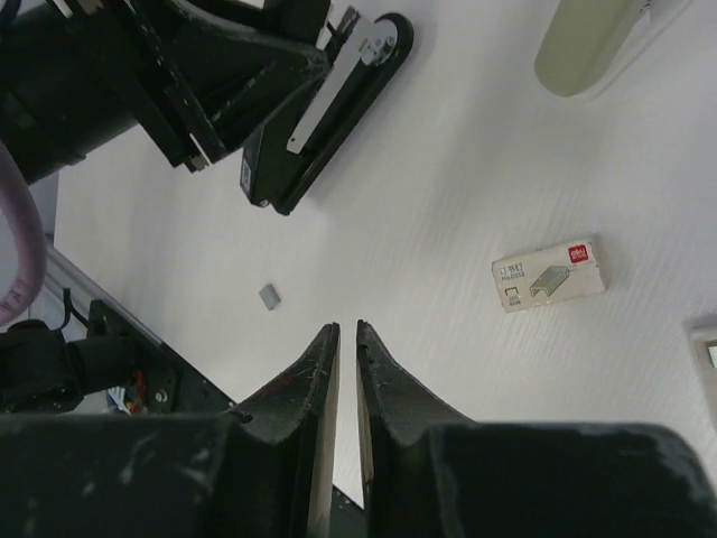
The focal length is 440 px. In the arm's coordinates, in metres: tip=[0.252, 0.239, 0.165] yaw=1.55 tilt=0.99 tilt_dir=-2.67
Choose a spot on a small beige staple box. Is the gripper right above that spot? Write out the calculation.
Small beige staple box: pixel (558, 274)
Where the gripper would land: (491, 297)
Offset right in the image ≈ 0.042 m
Offset up in the image ≈ 0.017 m
Image right, in the arm's axes = (cos(yaw), sin(yaw)) = (cos(1.55), sin(1.55)) = (0.021, 1.000)
Image up, in the arm's axes = (-sin(yaw), cos(yaw)) = (-1.000, 0.021)
Move = offset right * image right + offset up * image up = 0.042 * (0.021, 1.000) + 0.017 * (-1.000, 0.021) = (-0.016, 0.042) m
Goal = tip + move = (0.252, 0.239) + (-0.016, 0.042) = (0.236, 0.281) m
Distance to move = sqrt((-0.016)^2 + 0.042^2) = 0.045 m
Lined up (within 0.02 m)? 0.045 >= 0.02, so no
